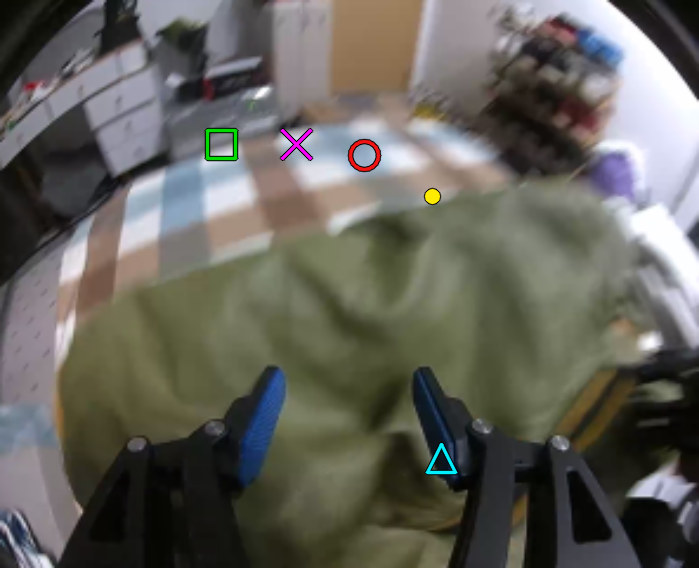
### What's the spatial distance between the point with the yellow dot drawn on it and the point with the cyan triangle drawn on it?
23.4 cm

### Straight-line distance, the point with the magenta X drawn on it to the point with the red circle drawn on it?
8.0 cm

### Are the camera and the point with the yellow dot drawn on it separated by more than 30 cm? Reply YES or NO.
NO

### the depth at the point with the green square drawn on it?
91.0 cm

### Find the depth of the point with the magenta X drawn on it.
29.0 cm

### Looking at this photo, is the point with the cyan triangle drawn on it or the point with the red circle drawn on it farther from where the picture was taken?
the point with the red circle drawn on it

